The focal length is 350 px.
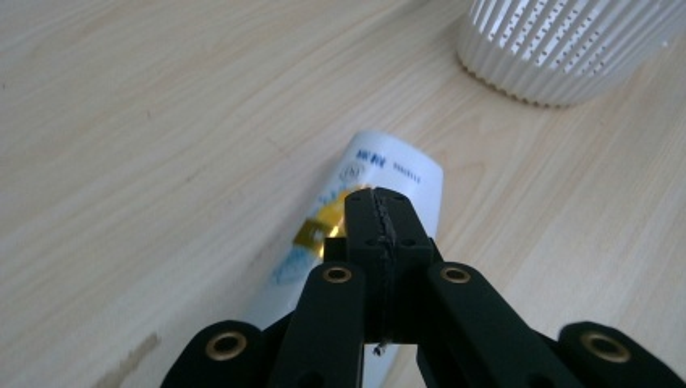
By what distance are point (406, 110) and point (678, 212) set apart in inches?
6.58

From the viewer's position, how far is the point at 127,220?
175 millimetres

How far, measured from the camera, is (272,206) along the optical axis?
18.5cm

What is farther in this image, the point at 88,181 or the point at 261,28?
the point at 261,28

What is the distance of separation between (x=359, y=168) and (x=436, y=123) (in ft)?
0.264

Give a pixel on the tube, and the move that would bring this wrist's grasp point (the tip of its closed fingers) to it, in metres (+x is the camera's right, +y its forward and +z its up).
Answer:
(389,165), offset (0.012, 0.051, 0.020)

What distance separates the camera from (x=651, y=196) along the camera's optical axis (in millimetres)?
205

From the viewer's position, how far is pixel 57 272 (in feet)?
0.529

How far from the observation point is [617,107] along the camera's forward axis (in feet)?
0.777

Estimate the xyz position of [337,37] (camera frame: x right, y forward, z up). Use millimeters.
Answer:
(-3, 249, 111)

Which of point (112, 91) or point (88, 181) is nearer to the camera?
point (88, 181)

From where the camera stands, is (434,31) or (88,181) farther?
(434,31)

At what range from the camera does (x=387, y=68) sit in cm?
23.8

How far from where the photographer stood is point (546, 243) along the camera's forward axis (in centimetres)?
18.6

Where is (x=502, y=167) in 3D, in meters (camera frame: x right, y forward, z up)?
(0.095, 0.207, 0.015)

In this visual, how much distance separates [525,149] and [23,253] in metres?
0.273

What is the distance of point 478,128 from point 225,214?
15.9 centimetres

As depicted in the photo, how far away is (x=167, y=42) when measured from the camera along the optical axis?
23.5 centimetres
